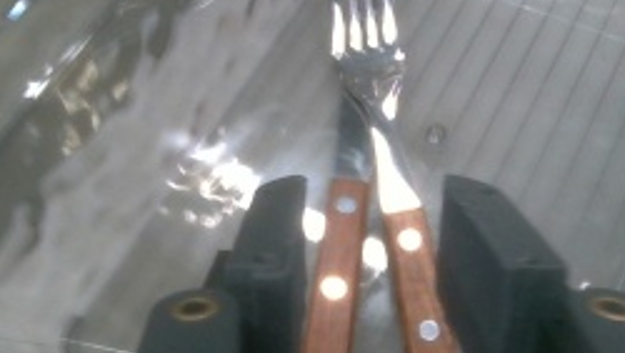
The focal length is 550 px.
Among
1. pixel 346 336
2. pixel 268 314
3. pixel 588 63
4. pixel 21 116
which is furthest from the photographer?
pixel 588 63

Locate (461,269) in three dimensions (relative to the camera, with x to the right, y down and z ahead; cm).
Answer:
(2.5, 1.6, 9.1)

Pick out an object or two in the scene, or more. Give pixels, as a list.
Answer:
- fork handles (423,296)

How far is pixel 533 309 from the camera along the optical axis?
72mm

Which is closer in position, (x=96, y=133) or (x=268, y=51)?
(x=96, y=133)

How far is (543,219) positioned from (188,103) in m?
0.12

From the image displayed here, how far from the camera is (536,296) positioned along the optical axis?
72 mm

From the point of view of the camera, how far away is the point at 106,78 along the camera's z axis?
0.14 metres

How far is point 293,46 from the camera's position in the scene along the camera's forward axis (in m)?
0.21

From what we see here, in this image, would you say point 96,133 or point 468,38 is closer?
point 96,133

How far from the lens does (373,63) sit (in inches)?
8.08

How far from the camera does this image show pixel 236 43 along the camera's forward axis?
0.19 meters

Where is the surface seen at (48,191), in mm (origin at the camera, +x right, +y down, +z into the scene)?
(-68, 4, 141)

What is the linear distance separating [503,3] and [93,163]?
0.538ft

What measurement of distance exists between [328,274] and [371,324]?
0.03 metres

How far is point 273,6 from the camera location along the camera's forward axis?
203 millimetres

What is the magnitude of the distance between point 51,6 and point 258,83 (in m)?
0.07

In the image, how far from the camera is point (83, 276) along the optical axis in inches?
6.85
